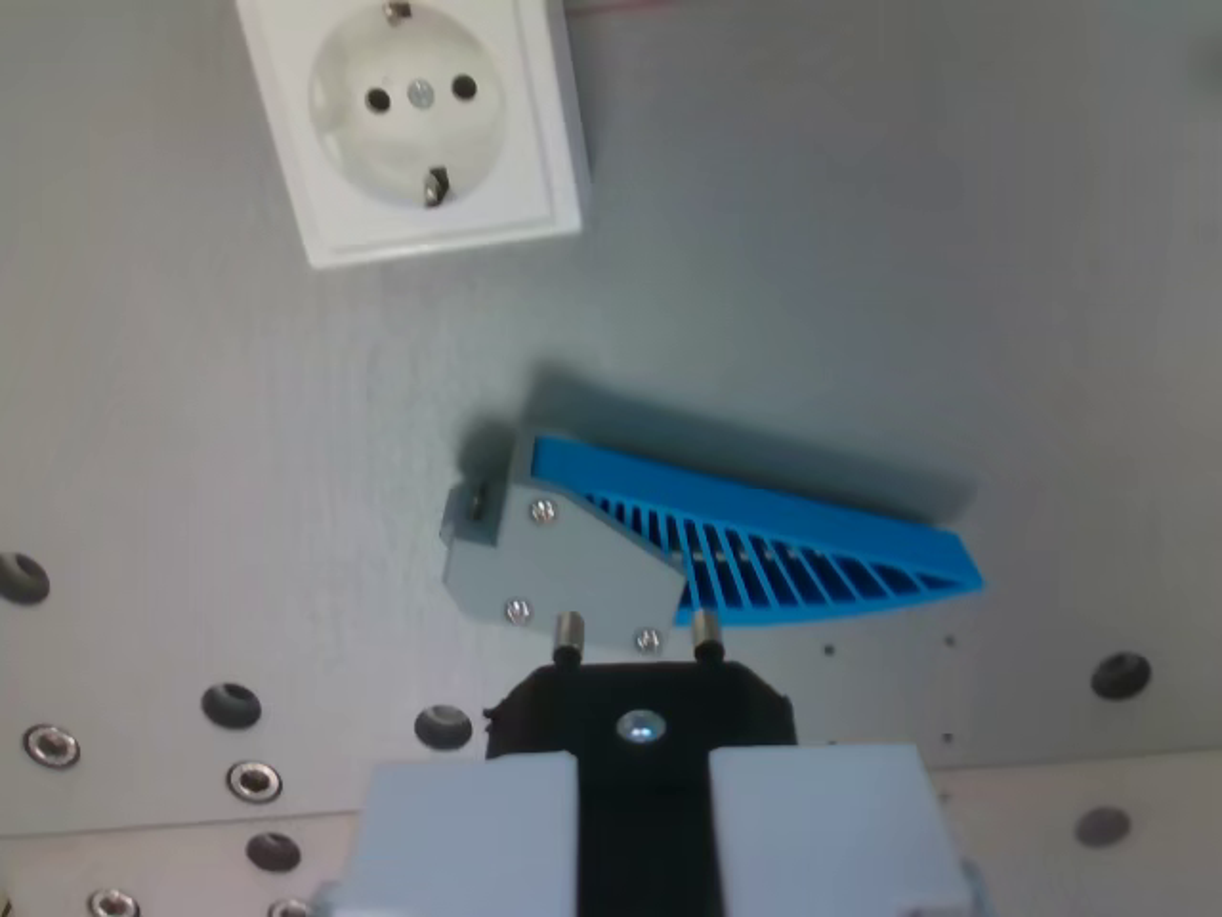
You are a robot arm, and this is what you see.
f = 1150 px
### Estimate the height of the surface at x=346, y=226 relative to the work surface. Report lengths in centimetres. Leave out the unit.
4.9

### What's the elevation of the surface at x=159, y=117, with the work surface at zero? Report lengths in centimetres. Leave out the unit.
0.0

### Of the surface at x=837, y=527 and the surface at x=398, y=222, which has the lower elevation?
surface at x=837, y=527

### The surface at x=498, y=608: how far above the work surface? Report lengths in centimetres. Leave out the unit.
4.1

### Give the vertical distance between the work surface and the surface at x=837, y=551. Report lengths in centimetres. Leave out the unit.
3.4

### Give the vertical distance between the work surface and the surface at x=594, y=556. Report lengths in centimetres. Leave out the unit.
4.0

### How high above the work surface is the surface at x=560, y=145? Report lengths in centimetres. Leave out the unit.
4.8

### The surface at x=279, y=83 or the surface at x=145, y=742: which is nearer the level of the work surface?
surface at x=145, y=742

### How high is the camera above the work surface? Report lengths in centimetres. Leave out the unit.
29.5

